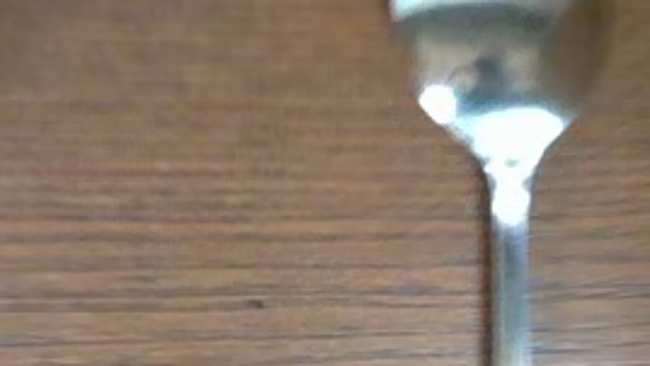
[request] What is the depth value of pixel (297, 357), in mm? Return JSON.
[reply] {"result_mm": 170}
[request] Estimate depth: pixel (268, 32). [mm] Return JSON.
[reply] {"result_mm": 161}
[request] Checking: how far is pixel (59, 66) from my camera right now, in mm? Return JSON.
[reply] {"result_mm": 164}
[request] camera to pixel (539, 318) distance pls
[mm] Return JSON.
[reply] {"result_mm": 167}
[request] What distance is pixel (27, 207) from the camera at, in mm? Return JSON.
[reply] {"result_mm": 168}
